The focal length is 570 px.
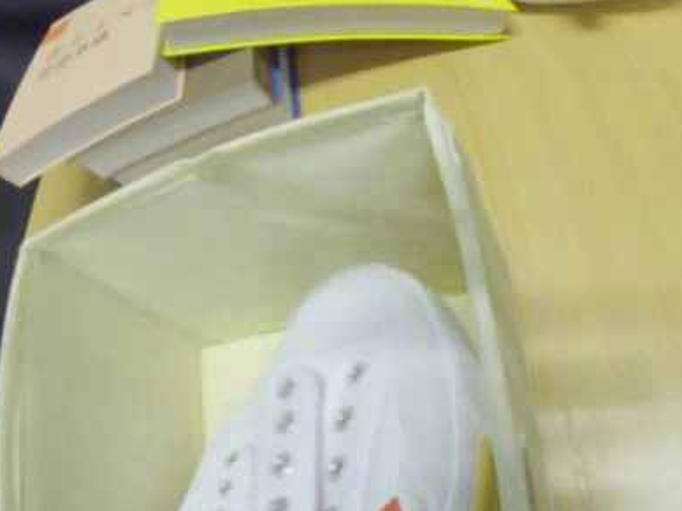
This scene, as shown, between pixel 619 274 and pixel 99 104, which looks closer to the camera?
pixel 619 274

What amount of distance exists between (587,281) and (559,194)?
2.85 inches

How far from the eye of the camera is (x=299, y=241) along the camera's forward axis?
26.6 cm

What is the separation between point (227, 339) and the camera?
1.119ft

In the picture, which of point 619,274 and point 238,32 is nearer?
point 619,274

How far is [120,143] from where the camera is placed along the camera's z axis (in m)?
0.408

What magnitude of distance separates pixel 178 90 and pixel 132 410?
25.7 centimetres

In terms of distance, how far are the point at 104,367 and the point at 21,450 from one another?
7.3cm

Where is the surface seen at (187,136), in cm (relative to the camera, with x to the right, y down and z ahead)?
(-11.7, -11.1, 42.0)

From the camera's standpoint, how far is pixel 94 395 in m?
0.251

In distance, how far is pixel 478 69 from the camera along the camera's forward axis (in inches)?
16.45

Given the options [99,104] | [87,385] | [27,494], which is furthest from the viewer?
[99,104]

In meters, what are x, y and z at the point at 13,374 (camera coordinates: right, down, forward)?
(-0.142, 0.048, 0.210)

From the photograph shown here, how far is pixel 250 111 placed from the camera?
1.351ft

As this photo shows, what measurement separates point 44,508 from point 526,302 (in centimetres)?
26.5

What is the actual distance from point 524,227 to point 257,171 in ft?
0.568

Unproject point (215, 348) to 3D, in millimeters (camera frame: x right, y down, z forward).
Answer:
(-79, 64, 344)

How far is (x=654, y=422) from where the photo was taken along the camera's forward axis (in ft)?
0.755

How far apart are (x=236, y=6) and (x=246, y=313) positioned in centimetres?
25.9

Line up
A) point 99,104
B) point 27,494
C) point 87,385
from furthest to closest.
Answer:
point 99,104
point 87,385
point 27,494

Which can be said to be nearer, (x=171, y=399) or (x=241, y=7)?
(x=171, y=399)

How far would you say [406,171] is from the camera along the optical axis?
22.3cm

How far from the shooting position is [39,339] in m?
0.232
